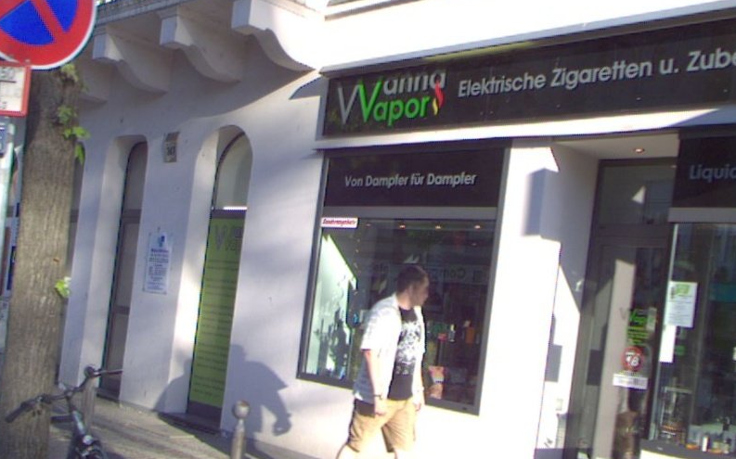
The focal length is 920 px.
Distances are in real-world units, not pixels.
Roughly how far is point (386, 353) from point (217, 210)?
4838 mm

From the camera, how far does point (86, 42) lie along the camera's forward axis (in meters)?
3.73

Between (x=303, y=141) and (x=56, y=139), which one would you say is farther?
(x=303, y=141)

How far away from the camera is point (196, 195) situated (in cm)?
1072

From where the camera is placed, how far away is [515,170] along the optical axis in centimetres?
759

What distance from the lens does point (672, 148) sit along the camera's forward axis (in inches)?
283

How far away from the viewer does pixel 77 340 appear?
39.1 ft

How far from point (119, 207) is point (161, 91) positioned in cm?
188

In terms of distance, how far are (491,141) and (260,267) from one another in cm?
311

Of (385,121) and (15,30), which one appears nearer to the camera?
(15,30)

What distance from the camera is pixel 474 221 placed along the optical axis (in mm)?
7781

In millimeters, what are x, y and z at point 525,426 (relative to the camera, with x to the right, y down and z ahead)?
(1249, 1507, 7258)

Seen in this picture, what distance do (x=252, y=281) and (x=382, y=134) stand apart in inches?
86.3

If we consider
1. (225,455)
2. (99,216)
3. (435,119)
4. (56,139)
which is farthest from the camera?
(99,216)

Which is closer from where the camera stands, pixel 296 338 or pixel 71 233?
pixel 71 233

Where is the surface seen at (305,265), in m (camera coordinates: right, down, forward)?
(-0.63, 0.36, 9.19)

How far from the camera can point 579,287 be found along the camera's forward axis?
7778mm

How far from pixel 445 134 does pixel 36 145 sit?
13.8 ft

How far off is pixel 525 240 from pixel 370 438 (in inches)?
78.6

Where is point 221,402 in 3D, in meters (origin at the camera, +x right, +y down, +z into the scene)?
(-1.68, 1.91, 10.28)

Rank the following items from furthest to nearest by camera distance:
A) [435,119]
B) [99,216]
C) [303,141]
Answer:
[99,216], [303,141], [435,119]

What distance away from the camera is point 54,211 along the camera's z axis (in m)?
4.72

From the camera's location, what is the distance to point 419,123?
27.2ft
